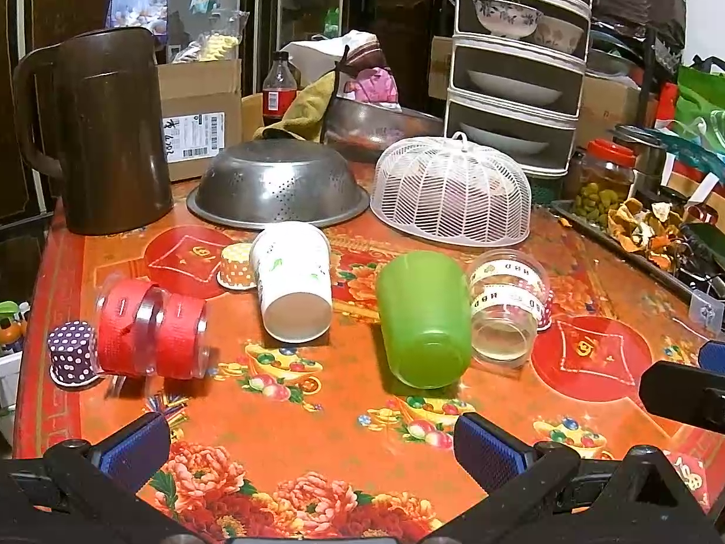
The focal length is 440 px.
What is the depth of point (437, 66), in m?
1.22
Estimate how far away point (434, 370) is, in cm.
28.0
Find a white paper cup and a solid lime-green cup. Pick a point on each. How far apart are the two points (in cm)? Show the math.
White paper cup: at (294, 281), depth ≈ 30.9 cm
Solid lime-green cup: at (423, 320), depth ≈ 27.7 cm
Offset across the image ≈ 8.9 cm
Depth offset = 30.9 - 27.7 = 3.2 cm
Total distance = sqrt(offset across the image^2 + depth offset^2) = sqrt(8.9^2 + 3.2^2) = 9.5 cm
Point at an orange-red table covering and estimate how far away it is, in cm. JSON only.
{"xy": [311, 429], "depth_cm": 27.2}
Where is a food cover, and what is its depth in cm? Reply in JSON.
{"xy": [450, 190], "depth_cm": 46.6}
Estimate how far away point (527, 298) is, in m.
0.30
